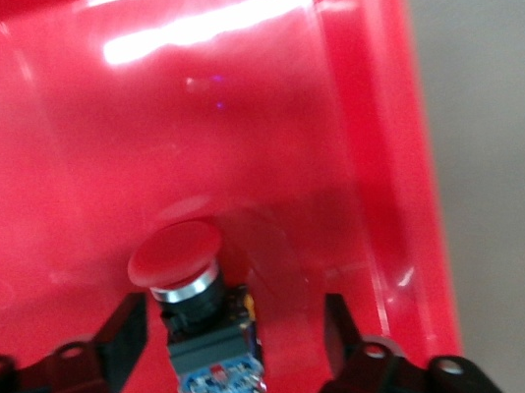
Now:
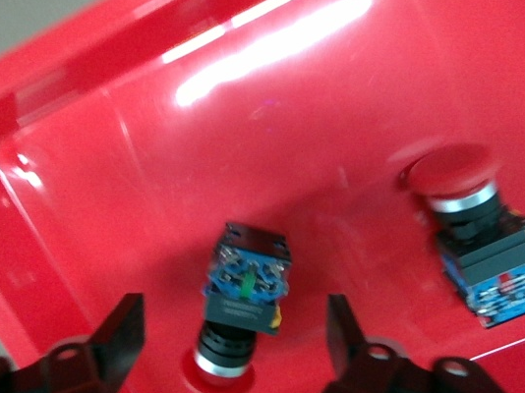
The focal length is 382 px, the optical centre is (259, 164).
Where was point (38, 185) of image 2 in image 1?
out of view
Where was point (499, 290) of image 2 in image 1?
[211, 379]
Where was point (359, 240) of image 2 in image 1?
[96, 303]
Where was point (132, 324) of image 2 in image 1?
on the gripper
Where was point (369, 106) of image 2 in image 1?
[108, 164]
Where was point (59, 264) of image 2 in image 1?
out of view
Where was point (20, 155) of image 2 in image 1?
out of view
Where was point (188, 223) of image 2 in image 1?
out of view
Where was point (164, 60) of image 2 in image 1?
out of view
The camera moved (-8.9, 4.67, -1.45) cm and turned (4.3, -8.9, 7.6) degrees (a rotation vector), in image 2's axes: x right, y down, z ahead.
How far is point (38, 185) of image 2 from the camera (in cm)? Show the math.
In image 1: out of view, so can't triangulate
Depth ≈ 19.5 cm
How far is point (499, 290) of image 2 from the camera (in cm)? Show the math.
In image 1: (211, 379)
Lens distortion: small
Corrected for the turn = (211, 379) rotated by (-4.3, 8.9, -7.6) degrees = (302, 419)
Disparity in x = 302 − 499 = -197 px
Pixels from centre = 302 − 259 = 43 px
Depth = (focal length × move right − pixels from centre × move ahead) ÷ disparity = (382 × (-8.9) − 43 × (-1.45)) ÷ (-197) = (-3399.8 − (-62.35)) ÷ (-197) = -3337.45 ÷ (-197) = 16.9 cm
